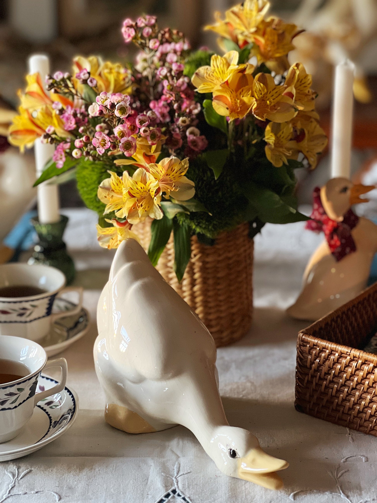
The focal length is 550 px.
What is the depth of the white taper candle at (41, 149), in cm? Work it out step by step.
Edge pixels: (38, 54), (50, 223)
Physical size ≈ 26.7 cm
Apparent size = sqrt((50 - 38)^2 + (223 - 54)^2) = 169 px
Depth = focal length * physical size / apparent size = 550 * 26.7 / 169 = 86.9 cm
